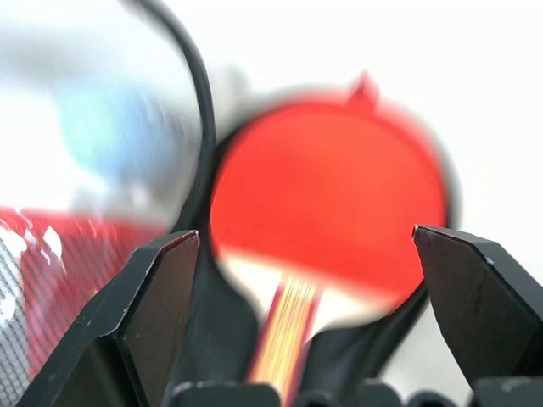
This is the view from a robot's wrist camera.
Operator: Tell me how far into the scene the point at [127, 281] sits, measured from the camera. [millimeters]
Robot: 67 millimetres
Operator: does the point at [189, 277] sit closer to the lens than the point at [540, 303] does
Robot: Nope
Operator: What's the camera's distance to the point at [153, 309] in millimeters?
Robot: 68 millimetres
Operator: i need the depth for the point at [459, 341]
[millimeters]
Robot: 80 millimetres
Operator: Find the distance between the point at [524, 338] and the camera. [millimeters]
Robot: 61 millimetres
